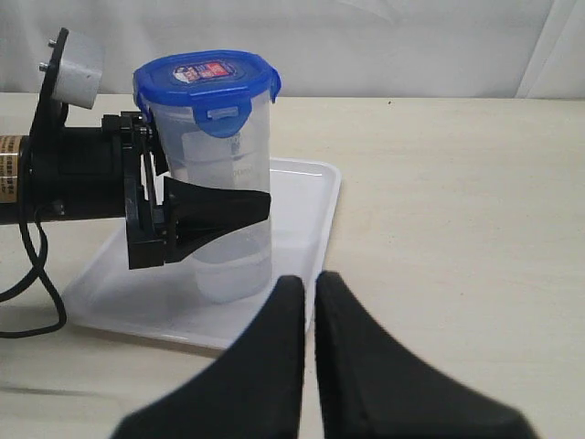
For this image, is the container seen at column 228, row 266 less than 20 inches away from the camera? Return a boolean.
true
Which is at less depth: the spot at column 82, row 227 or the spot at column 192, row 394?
the spot at column 192, row 394
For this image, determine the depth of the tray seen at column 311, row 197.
18.9 inches
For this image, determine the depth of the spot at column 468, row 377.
12.2 inches
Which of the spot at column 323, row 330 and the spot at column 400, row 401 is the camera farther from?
the spot at column 323, row 330
